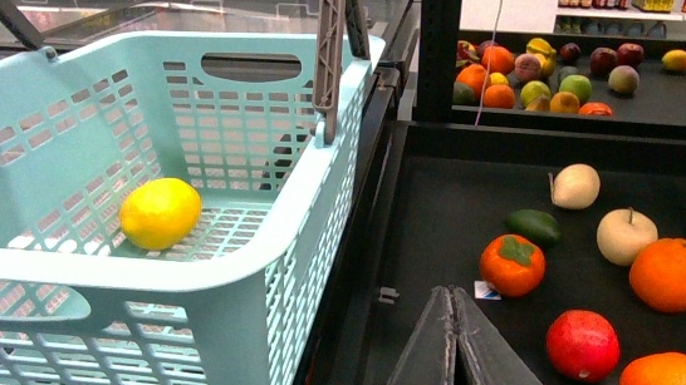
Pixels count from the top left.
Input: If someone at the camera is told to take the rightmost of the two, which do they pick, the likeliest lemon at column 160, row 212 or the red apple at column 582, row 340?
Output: the red apple
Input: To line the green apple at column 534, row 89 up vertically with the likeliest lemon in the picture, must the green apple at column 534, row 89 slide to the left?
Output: yes
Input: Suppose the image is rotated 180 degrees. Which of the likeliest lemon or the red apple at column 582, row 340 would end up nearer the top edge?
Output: the red apple
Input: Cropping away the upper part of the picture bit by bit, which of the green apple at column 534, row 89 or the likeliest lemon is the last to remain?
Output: the likeliest lemon
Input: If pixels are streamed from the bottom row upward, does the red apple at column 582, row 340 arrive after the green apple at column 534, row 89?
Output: no
